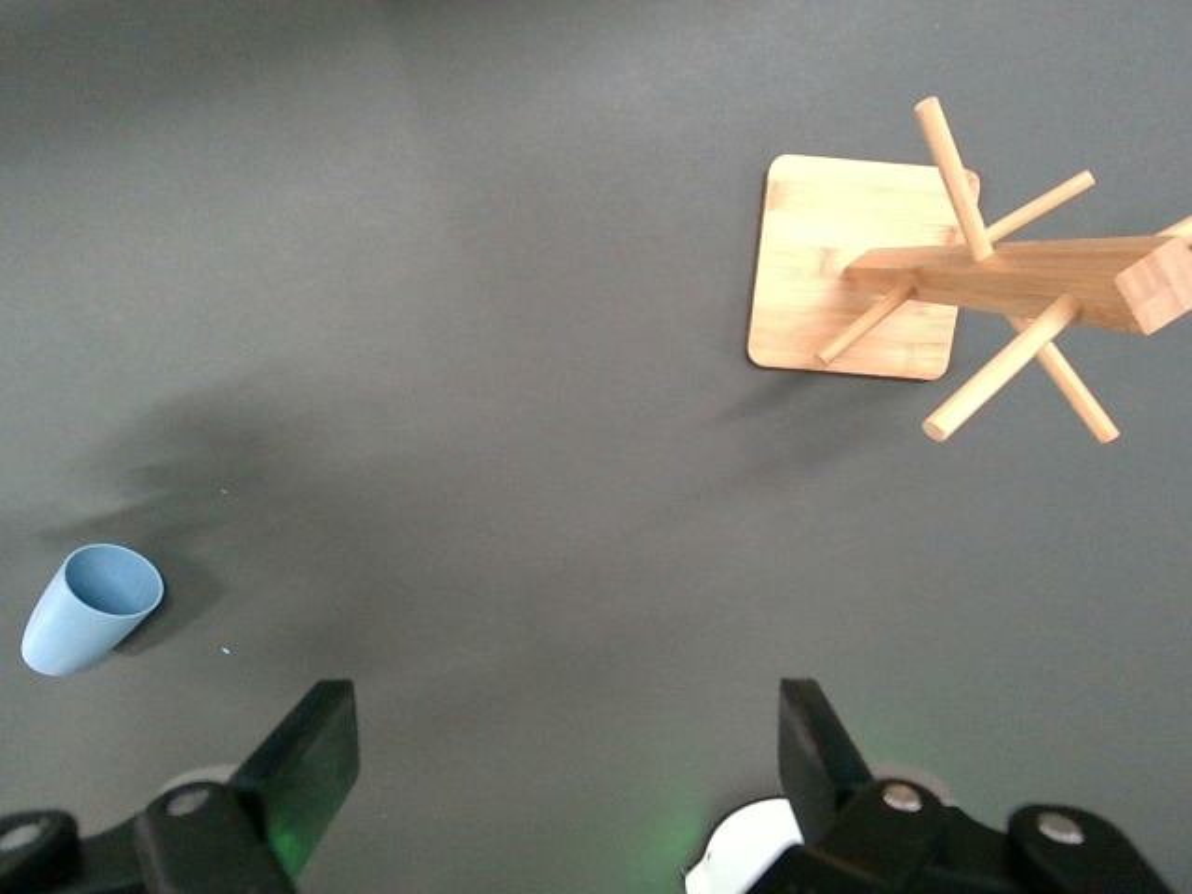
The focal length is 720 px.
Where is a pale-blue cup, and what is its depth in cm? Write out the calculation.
Location: (92, 611)
Endpoints: (28, 665), (140, 553)
Apparent span = √((140 − 28)² + (665 − 553)²) = 158 px
Physical span ≈ 13.5 cm
Distance = focal length × physical span ÷ apparent span = 720 × 13.5 ÷ 158 = 61.5 cm
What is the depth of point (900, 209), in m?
0.55
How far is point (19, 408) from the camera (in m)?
0.62
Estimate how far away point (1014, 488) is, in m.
0.60
